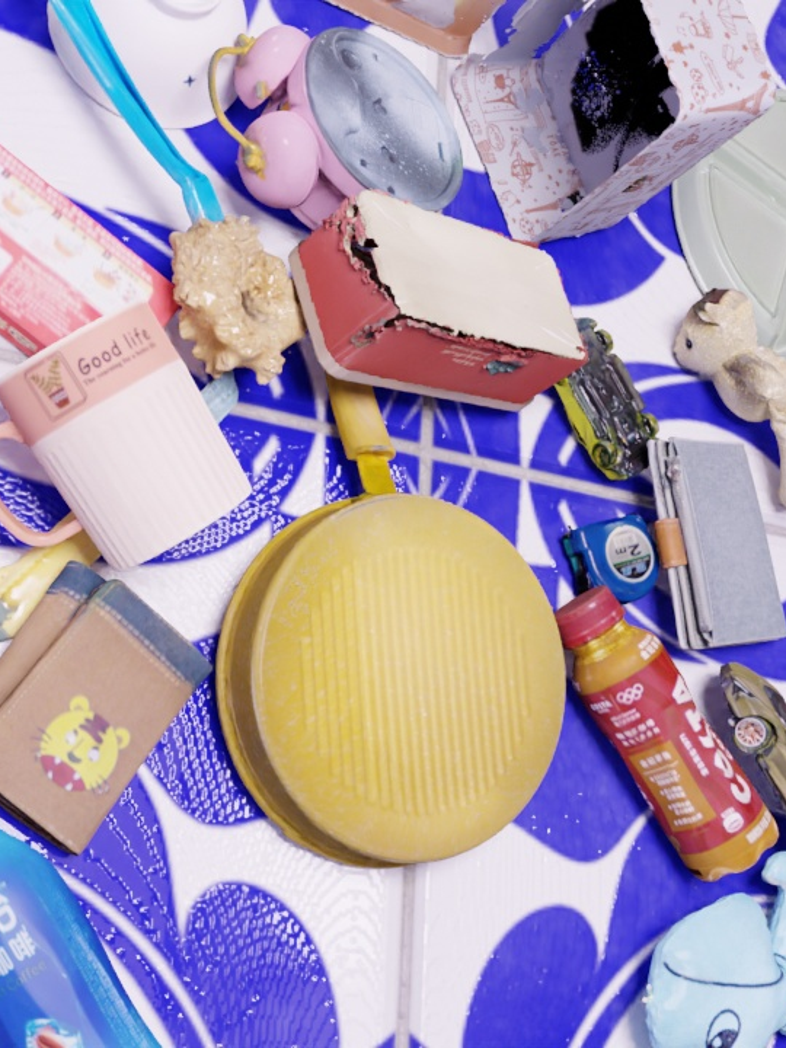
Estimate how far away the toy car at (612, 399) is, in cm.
82.6
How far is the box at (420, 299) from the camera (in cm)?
73.8
